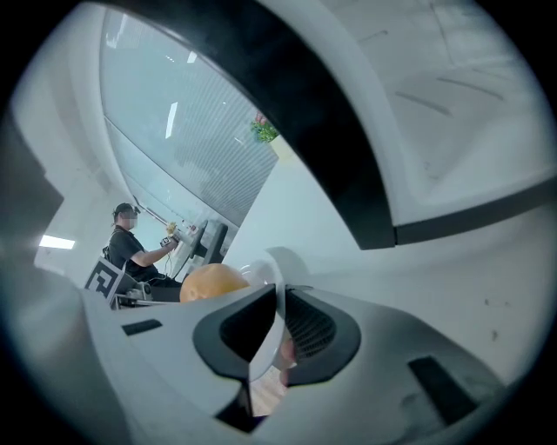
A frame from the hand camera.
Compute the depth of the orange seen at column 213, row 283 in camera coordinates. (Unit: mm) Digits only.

108

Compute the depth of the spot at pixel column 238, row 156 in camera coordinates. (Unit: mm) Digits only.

663

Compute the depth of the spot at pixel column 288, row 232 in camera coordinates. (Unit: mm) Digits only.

181

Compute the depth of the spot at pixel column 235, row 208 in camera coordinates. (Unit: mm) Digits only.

1110

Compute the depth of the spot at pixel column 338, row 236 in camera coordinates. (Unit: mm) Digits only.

122

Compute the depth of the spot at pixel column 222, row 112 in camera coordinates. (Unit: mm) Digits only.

467

